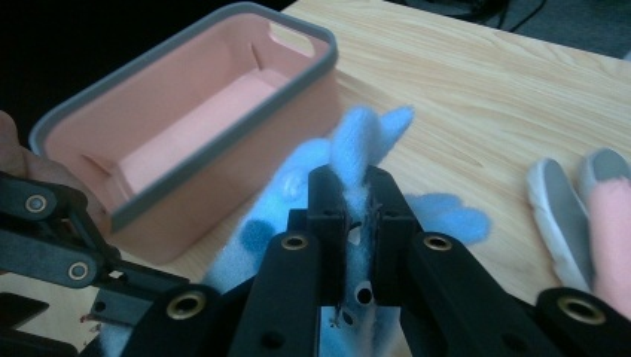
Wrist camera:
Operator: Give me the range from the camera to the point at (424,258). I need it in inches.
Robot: 2.6 inches.
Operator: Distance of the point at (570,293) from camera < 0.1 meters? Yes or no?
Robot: Yes.
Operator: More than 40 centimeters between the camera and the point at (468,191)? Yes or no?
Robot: No.
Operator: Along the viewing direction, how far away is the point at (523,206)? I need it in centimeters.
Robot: 25.2 centimeters.
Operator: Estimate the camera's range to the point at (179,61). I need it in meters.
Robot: 0.378 meters.
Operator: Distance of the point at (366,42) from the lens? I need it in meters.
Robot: 0.429 meters.
